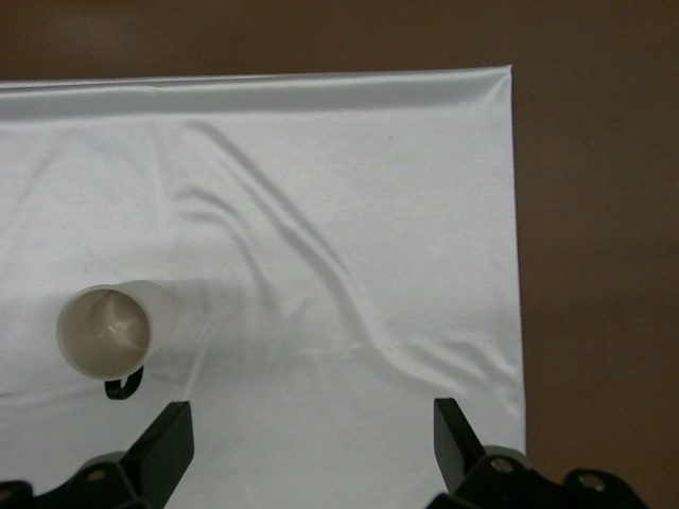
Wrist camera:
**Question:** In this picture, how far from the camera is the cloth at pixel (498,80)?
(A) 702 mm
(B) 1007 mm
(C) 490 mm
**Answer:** C

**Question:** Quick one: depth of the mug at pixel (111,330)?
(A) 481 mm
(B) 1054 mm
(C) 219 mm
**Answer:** A

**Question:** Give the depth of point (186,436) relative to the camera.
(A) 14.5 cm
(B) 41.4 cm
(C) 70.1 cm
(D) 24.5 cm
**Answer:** A

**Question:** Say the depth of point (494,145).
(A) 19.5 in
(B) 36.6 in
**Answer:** A

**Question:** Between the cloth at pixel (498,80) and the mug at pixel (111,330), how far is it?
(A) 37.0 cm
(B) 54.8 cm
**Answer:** B

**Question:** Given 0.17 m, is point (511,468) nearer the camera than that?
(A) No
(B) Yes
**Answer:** B

